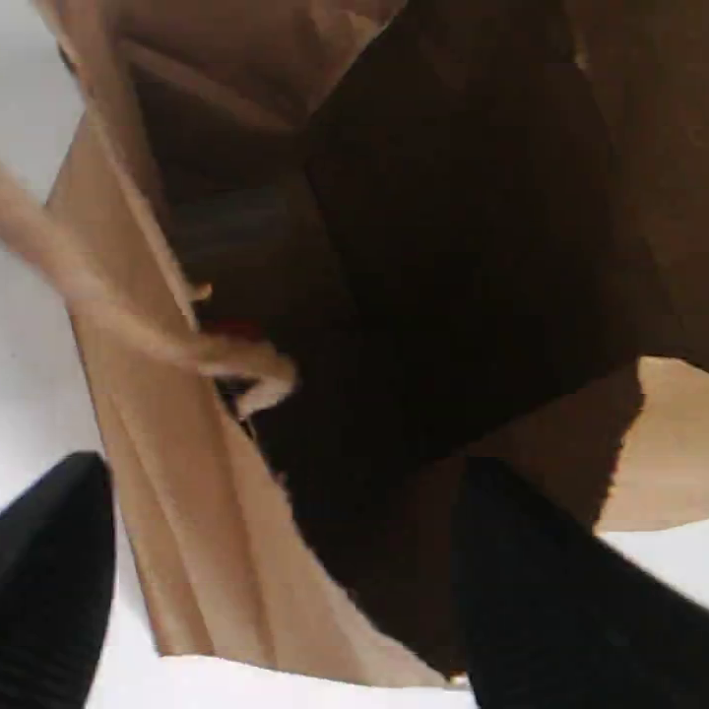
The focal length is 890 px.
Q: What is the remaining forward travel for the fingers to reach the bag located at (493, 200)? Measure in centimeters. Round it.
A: Looks like 23cm.
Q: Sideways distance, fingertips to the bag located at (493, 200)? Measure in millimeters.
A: I'd say 80mm right.
